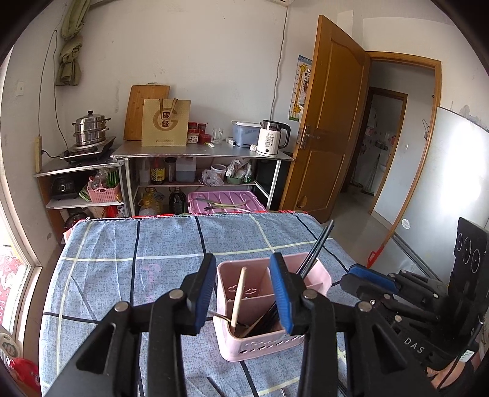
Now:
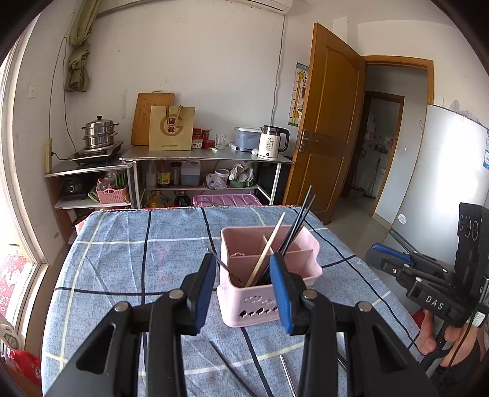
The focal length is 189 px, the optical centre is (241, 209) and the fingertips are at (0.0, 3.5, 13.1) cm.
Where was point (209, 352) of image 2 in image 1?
[207, 389]
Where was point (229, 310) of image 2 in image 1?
[227, 345]
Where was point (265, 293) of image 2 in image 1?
[266, 338]
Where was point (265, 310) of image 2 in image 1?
[267, 346]
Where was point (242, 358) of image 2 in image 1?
[242, 394]
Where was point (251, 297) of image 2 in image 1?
[252, 341]
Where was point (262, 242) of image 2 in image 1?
[265, 275]
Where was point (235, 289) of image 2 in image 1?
[234, 338]
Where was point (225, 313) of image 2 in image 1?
[223, 348]
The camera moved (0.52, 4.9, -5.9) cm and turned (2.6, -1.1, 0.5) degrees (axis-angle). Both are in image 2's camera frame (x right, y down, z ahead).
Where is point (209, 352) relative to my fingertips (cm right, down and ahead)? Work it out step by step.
Same point in image 1: (207, 389)
Lens distortion: too large to triangulate
Depth by eye ≈ 22.1 cm
Right of the camera ≈ -4.9 cm
Down from the camera ≈ 21.6 cm
Offset = (right, down, depth) - fingertips = (-4.9, 21.6, 22.1) - (0.0, 3.5, 13.1) = (-4.9, 18.1, 9.0) cm
Between the fingers? no
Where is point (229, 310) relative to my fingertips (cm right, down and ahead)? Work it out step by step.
Same point in image 1: (227, 345)
Lens distortion: too large to triangulate
Depth by eye ≈ 25.9 cm
Right of the camera ≈ -1.9 cm
Down from the camera ≈ 15.3 cm
Offset = (right, down, depth) - fingertips = (-1.9, 15.3, 25.9) - (0.0, 3.5, 13.1) = (-1.9, 11.8, 12.8) cm
Between the fingers? no
